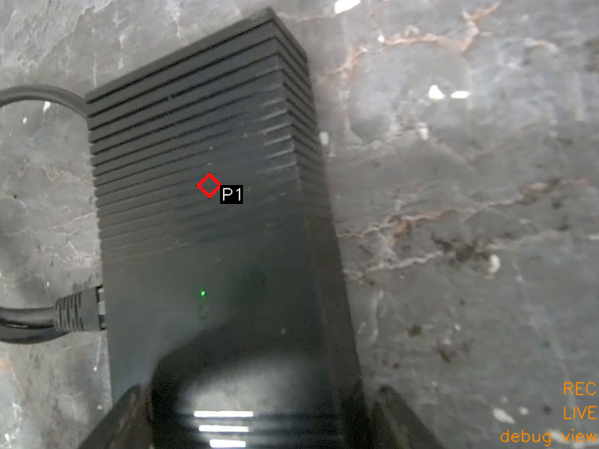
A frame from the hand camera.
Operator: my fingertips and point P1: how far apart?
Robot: 54 millimeters
